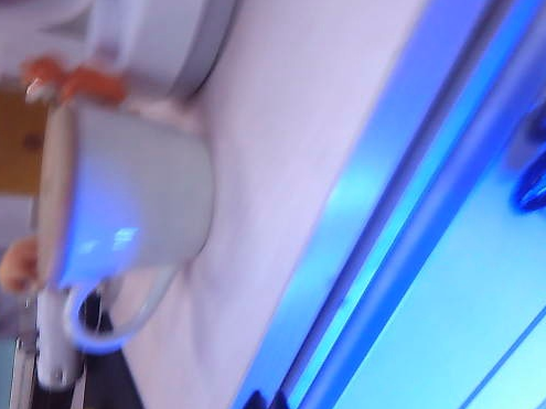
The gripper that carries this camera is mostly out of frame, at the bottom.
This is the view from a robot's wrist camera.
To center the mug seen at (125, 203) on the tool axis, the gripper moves 0.088 metres to the left and 0.050 metres down.
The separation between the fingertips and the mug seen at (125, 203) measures 0.179 metres.
